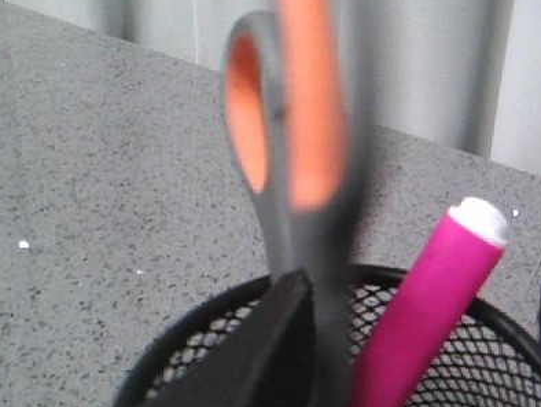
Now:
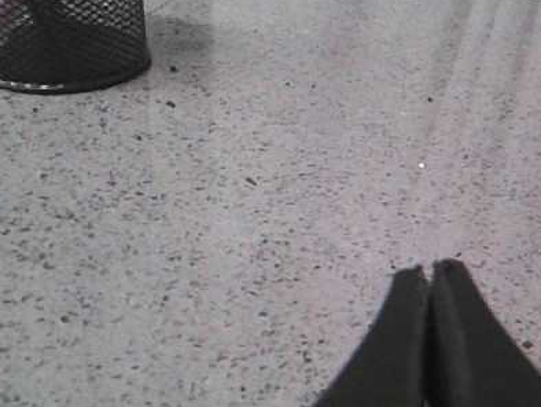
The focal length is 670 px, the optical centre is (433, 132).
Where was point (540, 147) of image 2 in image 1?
out of view
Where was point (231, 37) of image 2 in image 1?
out of view
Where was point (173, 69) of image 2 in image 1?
out of view
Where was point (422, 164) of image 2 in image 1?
out of view
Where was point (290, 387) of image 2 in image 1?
out of view
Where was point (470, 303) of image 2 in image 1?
on the gripper
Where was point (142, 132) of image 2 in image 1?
out of view
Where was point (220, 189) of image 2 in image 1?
out of view
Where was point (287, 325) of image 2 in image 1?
out of view
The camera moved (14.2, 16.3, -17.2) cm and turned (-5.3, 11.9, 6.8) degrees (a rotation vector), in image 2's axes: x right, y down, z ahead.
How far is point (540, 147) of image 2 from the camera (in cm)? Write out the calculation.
Same point in image 1: out of view, so can't triangulate
Depth by eye ≈ 33.6 cm
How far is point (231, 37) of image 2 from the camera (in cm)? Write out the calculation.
Same point in image 1: out of view, so can't triangulate
Depth by eye ≈ 40.5 cm
